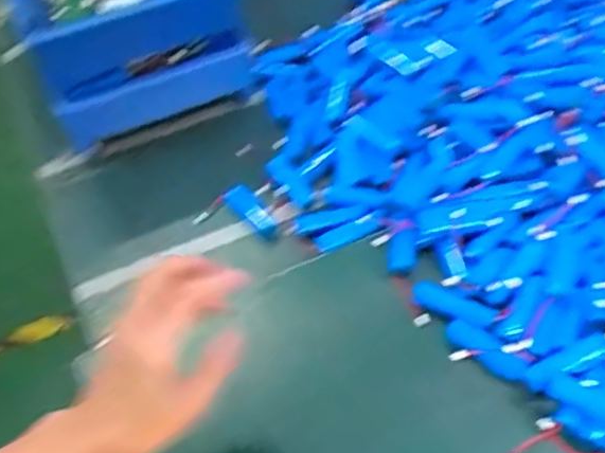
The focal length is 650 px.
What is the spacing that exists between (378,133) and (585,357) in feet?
1.009

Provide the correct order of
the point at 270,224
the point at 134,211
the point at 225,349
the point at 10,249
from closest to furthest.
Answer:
the point at 225,349 < the point at 270,224 < the point at 134,211 < the point at 10,249

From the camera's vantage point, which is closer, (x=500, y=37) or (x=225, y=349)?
(x=225, y=349)

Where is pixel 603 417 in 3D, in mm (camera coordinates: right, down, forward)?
(222, 141, 470)

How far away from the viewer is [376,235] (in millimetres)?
600

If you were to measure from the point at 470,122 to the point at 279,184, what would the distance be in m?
0.208

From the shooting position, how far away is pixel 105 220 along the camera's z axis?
74.7 cm

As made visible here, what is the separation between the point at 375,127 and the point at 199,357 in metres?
0.364

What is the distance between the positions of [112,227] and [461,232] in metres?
0.394

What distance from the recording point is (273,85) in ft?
2.580

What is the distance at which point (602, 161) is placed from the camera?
61.8cm

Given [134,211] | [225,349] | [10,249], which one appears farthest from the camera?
[10,249]

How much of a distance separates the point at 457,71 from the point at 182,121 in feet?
1.013

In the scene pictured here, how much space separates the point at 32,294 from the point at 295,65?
3.457 ft

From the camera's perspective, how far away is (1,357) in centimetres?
134.8

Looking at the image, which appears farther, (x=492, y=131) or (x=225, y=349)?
(x=492, y=131)

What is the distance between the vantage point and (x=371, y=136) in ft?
2.255

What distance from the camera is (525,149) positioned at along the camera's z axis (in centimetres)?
64.4

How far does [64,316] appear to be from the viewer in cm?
145.0

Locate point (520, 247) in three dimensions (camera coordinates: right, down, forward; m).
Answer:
(0.197, 0.019, 0.582)

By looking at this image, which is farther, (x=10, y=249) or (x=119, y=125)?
(x=10, y=249)

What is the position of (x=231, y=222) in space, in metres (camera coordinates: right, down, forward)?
(-0.073, -0.004, 0.669)

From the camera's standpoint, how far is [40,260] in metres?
1.489
